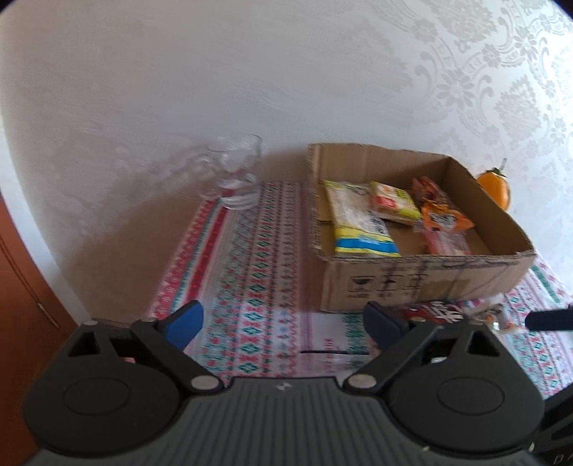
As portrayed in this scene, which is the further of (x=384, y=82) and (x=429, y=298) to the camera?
(x=384, y=82)

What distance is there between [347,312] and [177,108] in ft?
1.27

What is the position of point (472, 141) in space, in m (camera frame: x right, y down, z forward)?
(0.352, -0.185, 0.380)

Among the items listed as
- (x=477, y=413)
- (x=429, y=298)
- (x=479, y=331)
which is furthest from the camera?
(x=429, y=298)

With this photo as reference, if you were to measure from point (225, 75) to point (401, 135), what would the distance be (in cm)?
29.8

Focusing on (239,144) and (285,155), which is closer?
(239,144)

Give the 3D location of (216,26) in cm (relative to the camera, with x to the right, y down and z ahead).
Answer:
(-10.0, -31.9, 29.6)

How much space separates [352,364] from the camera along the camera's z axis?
196mm

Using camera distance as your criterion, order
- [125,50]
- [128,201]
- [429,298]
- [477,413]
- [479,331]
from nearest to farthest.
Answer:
[477,413] < [479,331] < [429,298] < [125,50] < [128,201]

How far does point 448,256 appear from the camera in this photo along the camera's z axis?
0.627 ft

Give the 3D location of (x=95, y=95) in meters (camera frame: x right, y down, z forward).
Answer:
(-0.343, -0.264, 0.342)

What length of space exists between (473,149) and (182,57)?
533 millimetres

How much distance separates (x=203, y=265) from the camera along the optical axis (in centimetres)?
29.4

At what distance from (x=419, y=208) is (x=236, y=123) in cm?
30.4

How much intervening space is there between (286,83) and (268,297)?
307 mm

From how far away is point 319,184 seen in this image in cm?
41.6

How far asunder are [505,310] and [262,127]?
0.41 metres

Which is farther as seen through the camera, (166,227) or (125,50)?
(166,227)

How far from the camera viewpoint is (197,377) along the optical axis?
6.2cm

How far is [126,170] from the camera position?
1.419 ft

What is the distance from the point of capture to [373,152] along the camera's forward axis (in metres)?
0.39

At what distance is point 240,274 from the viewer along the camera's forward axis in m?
0.28

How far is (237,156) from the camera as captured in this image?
0.35 meters
